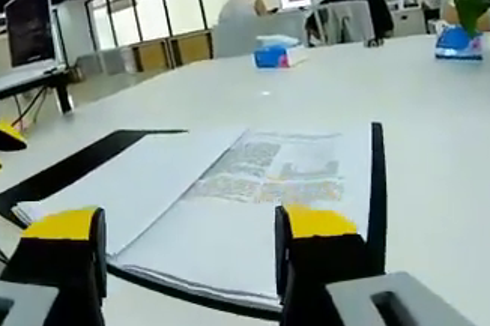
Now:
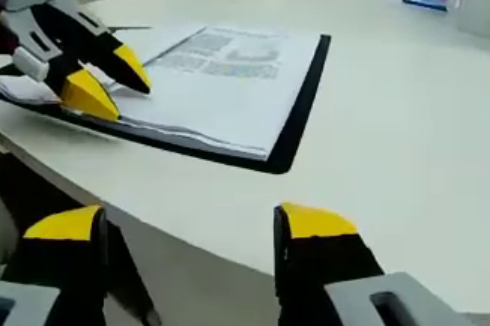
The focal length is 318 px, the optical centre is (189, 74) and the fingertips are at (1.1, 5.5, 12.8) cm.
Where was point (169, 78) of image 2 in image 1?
[219, 215]
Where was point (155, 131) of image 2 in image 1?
[212, 293]
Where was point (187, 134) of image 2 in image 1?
[252, 298]
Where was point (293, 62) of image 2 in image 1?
[355, 172]
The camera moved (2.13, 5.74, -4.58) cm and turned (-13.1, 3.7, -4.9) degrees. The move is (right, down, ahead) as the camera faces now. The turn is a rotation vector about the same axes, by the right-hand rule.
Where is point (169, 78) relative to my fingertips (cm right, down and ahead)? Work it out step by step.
In image 1: (219, 215)
Lens distortion: too large to triangulate
Depth by eye ≈ 33.4 cm
Right of the camera = (x - centre x) * depth / focal length = (169 - 189) * 33.4 / 318 = -2.1 cm
Down from the camera = (y - centre y) * depth / focal length = (78 - 74) * 33.4 / 318 = 0.4 cm
Offset = (right, down, depth) - fingertips = (-2.1, 0.4, 33.4) - (1.1, 5.5, 12.8) = (-3.2, -5.1, 20.6) cm
Between the fingers? no
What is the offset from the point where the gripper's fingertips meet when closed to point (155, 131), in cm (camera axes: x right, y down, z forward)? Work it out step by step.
In image 1: (212, 293)
Lens distortion: too large to triangulate
Depth by eye ≈ 24.0 cm
Right of the camera = (x - centre x) * depth / focal length = (155 - 189) * 24.0 / 318 = -2.6 cm
Down from the camera = (y - centre y) * depth / focal length = (131 - 74) * 24.0 / 318 = 4.3 cm
Offset = (right, down, depth) - fingertips = (-2.6, 4.3, 24.0) - (1.1, 5.5, 12.8) = (-3.7, -1.2, 11.2) cm
Between the fingers? no
